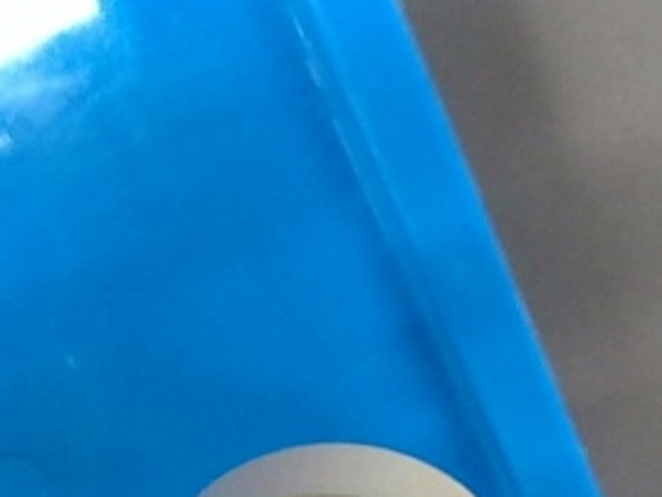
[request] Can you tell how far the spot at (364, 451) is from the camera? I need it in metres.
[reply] about 0.145 metres
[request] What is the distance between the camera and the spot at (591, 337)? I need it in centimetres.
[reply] about 20.5 centimetres
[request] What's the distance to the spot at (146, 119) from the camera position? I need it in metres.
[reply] about 0.199 metres
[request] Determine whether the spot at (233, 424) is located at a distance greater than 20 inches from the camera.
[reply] no
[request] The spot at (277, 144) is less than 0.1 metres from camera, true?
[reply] no
